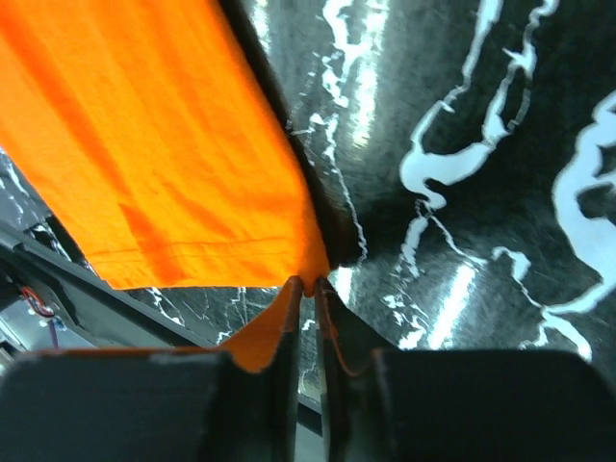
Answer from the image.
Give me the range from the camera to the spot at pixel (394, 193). 12.0 cm
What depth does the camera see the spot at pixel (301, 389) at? 23.6 cm
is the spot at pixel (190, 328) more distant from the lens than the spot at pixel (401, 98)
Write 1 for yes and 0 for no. 1
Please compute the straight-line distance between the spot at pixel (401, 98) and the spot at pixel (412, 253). 5.3 cm
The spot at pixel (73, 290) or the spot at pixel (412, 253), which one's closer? the spot at pixel (412, 253)
